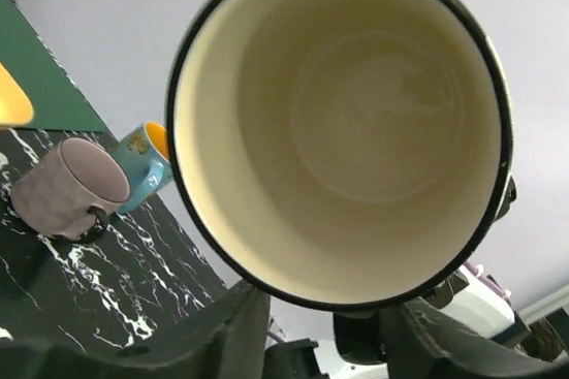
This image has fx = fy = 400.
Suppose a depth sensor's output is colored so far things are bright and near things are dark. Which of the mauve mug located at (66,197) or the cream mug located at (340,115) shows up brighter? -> The mauve mug
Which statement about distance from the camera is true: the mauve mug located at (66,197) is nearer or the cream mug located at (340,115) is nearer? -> The cream mug is nearer
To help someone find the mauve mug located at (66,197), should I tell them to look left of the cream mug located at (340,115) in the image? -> Yes
